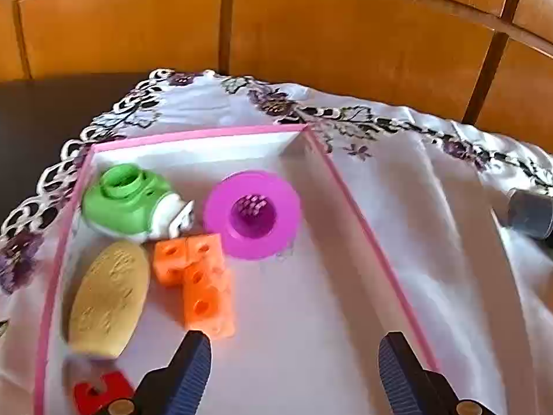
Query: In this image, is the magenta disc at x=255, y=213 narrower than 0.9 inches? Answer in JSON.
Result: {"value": false}
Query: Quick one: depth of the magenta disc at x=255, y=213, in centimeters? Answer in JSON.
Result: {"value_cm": 22.0}
